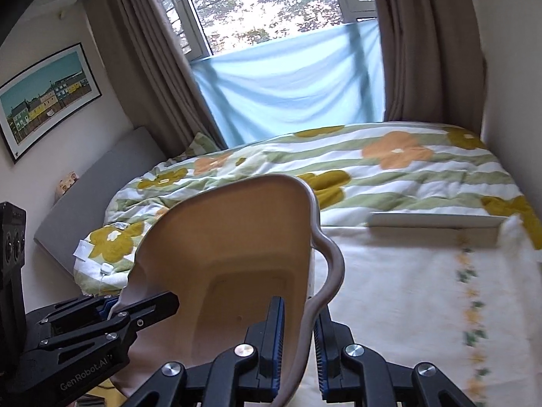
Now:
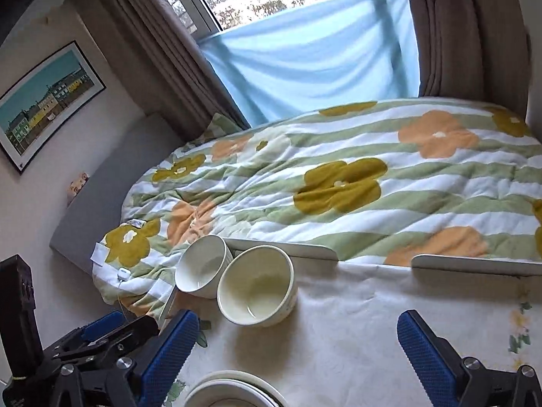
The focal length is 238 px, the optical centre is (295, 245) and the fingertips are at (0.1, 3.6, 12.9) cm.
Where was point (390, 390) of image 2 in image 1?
[360, 315]
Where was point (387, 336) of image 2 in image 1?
[352, 275]
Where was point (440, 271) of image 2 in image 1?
[392, 228]
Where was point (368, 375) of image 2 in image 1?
[340, 304]
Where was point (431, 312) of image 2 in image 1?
[386, 255]
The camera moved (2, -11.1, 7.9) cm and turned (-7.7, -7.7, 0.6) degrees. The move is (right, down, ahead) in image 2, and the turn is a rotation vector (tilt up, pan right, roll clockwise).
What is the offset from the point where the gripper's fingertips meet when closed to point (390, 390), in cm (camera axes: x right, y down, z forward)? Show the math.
In image 1: (360, 315)
Lens distortion: too large to triangulate
Estimated depth: about 21.3 cm
Right of the camera: about 10.5 cm
Down from the camera: about 16.2 cm
Offset = (right, down, depth) - fingertips = (10.5, 16.2, 21.3) - (0.1, 3.6, 12.9) = (10.4, 12.6, 8.4) cm
Between the fingers? no
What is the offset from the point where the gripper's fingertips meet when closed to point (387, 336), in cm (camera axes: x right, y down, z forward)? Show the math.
In image 1: (352, 275)
Lens distortion: too large to triangulate
Estimated depth: about 25.1 cm
Right of the camera: about 10.9 cm
Down from the camera: about 10.8 cm
Offset = (right, down, depth) - fingertips = (10.9, 10.8, 25.1) - (0.1, 3.6, 12.9) = (10.8, 7.2, 12.2) cm
Between the fingers? no
